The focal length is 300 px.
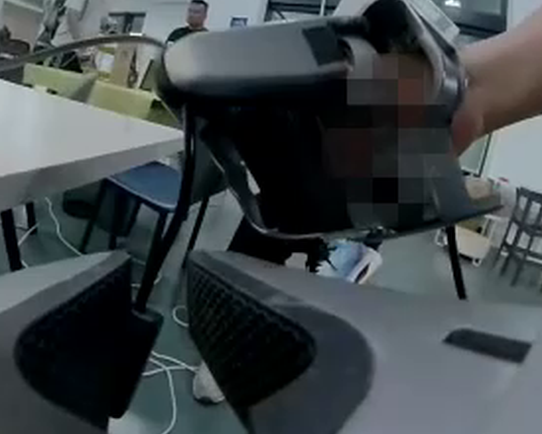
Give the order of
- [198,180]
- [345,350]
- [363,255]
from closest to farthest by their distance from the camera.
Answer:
1. [345,350]
2. [363,255]
3. [198,180]

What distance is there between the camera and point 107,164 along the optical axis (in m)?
0.149

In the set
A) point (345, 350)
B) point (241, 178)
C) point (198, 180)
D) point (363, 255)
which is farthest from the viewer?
point (198, 180)

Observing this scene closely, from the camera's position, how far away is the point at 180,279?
1346mm

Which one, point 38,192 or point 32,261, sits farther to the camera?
point 32,261

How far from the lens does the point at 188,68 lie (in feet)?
0.315

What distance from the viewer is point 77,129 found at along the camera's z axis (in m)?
0.172

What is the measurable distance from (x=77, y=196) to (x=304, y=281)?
159.4 centimetres

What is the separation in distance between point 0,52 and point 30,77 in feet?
4.504

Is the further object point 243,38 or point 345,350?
point 243,38

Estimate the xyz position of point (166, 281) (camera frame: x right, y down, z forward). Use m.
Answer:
(-0.431, 0.295, 1.292)

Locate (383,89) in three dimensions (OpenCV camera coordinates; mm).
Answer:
(57, -57, 140)

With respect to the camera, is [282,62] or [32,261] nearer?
[282,62]

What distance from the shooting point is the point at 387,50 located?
5.65 inches

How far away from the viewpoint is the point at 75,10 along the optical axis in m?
1.327

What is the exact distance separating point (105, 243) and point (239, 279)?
1.408 meters

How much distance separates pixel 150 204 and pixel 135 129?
74.2 centimetres

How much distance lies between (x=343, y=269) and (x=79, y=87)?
87.6 cm

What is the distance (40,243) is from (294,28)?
1.371 metres

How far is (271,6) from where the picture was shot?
13.244 feet

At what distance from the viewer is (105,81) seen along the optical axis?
1.289 metres

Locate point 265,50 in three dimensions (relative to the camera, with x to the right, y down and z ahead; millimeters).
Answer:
(1, -64, 107)

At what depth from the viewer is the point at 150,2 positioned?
389.8cm
